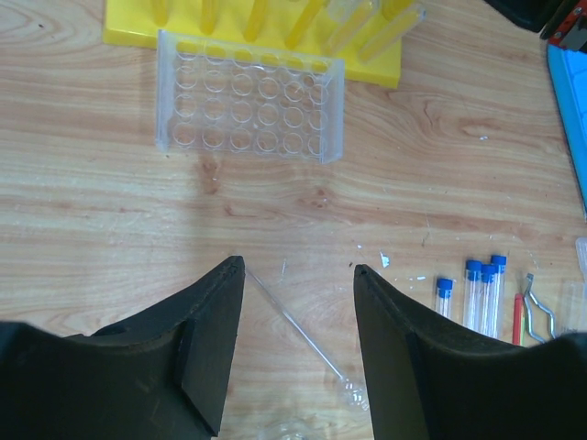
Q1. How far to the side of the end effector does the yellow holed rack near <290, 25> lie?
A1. Left: 11 millimetres.

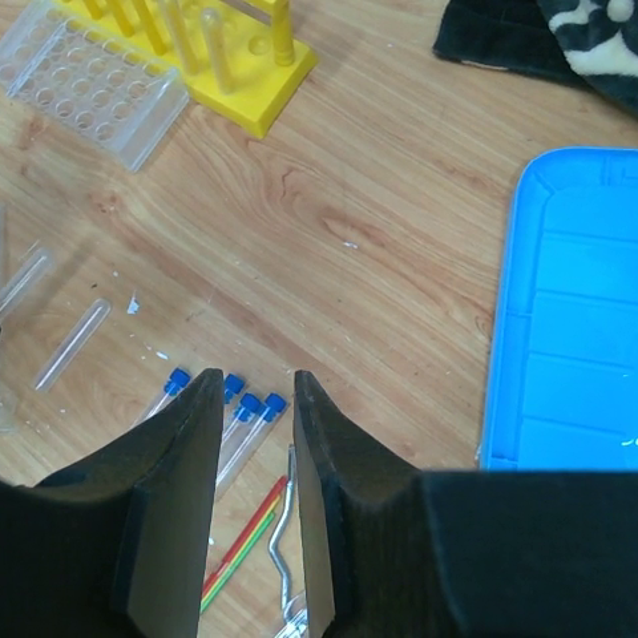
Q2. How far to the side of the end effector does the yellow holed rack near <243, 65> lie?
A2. Left: 20 millimetres.

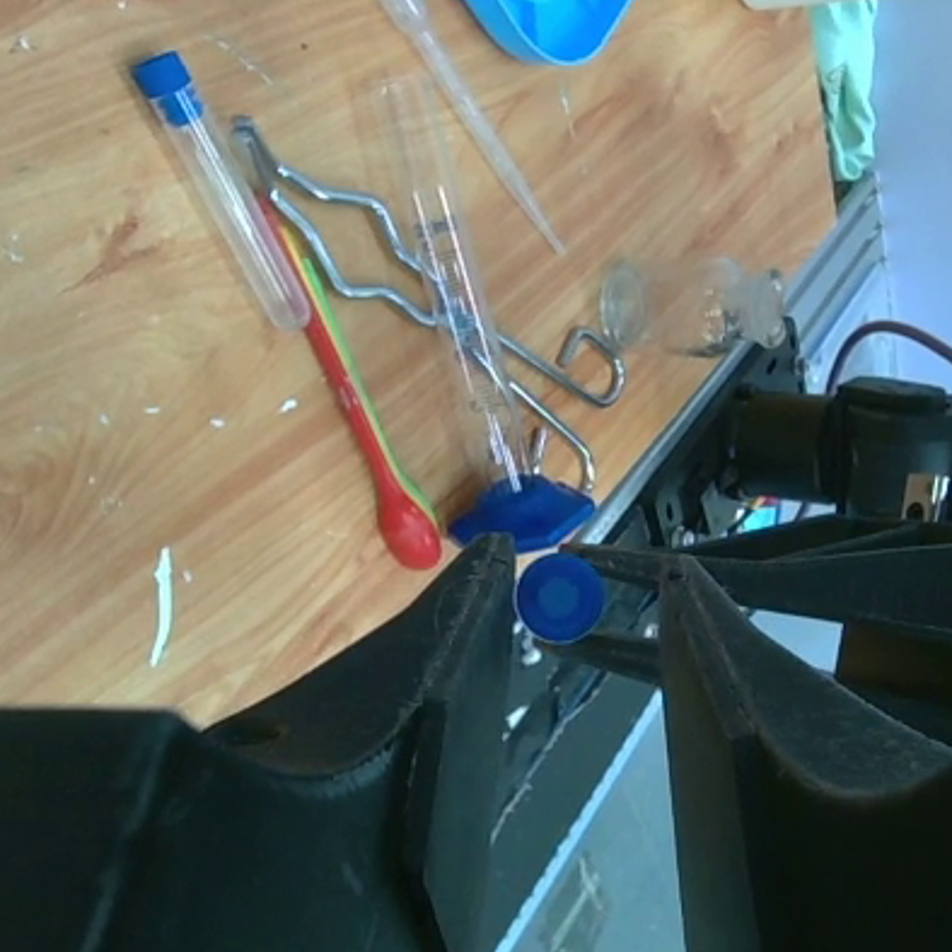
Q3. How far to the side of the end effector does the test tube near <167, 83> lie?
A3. Left: 113 millimetres.

